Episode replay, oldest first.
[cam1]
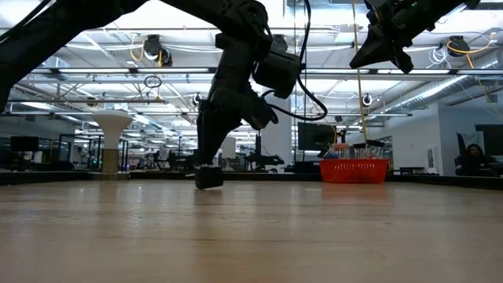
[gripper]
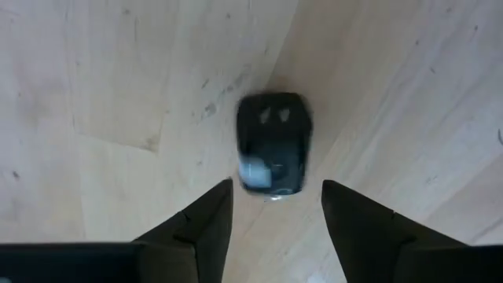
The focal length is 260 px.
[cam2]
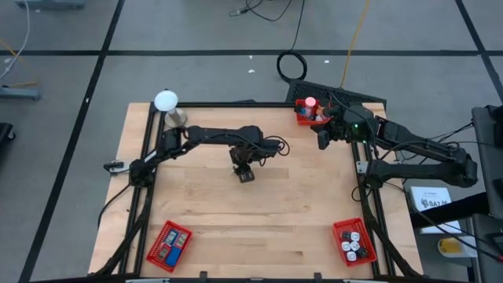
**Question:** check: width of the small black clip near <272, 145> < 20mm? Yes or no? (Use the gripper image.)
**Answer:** No

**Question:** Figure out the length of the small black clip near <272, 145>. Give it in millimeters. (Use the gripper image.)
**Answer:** ~50mm

